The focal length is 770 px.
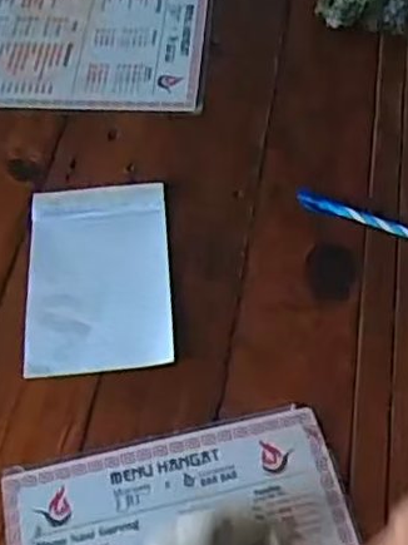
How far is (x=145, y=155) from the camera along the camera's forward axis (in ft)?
2.089

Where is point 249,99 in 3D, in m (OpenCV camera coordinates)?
(0.041, -0.156, 0.687)

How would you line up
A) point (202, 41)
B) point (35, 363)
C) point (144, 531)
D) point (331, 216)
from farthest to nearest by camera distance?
point (202, 41)
point (331, 216)
point (35, 363)
point (144, 531)

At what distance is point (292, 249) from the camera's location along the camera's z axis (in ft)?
1.935

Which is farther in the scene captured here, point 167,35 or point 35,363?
point 167,35

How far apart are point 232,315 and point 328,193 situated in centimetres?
13.0

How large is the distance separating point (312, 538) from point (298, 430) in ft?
0.218

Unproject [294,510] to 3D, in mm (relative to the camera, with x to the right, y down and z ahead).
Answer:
(56, 146, 484)

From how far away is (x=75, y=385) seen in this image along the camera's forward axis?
529 mm

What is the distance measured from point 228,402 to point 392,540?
0.140 meters

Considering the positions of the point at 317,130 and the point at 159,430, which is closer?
the point at 159,430

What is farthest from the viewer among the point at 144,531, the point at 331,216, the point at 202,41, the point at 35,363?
the point at 202,41

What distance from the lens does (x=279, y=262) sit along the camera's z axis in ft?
1.916

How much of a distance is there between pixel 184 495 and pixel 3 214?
0.269 meters

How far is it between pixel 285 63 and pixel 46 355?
0.353 metres

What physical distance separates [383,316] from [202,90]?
0.858 ft

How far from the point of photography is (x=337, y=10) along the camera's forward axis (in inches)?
27.74

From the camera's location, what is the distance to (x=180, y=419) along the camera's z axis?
0.512m

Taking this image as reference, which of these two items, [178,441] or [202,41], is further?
[202,41]

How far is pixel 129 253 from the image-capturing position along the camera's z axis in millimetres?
582

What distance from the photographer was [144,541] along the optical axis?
474 mm

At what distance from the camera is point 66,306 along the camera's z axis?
56.3 centimetres

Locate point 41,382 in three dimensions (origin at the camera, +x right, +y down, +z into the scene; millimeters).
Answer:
(-112, 76, 531)
